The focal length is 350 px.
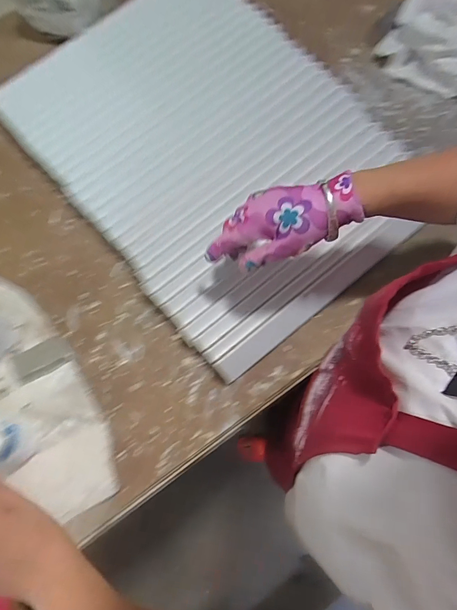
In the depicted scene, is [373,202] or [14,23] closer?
[373,202]

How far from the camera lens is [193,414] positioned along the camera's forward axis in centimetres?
46.8

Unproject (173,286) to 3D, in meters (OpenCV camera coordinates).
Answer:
(-0.077, -0.018, 0.500)

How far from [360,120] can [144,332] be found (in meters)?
0.456

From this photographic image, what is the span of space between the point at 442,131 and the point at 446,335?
0.495 meters

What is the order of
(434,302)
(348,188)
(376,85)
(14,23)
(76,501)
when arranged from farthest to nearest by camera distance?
(14,23) > (376,85) > (76,501) > (348,188) > (434,302)

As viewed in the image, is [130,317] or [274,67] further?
[274,67]

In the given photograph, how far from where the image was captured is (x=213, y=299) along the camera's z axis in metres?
0.489

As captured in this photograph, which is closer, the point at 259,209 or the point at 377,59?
the point at 259,209

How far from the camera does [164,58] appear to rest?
0.628 metres

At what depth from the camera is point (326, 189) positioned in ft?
1.219

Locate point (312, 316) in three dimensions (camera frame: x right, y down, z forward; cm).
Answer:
(12.3, 2.4, 50.8)

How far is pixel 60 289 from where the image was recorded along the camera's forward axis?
1.757ft

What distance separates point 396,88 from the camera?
0.613 m

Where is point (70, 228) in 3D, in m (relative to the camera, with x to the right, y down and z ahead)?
(-0.249, -0.110, 0.580)

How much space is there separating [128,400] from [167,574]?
1073mm

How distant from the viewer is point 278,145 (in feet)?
1.809

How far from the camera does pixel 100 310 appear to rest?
20.92 inches

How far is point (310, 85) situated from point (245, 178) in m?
0.174

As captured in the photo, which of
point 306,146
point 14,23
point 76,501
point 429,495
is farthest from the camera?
point 14,23

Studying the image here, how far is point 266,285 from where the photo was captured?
0.489m

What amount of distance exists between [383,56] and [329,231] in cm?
40.3

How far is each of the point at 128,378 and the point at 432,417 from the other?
1.293 feet
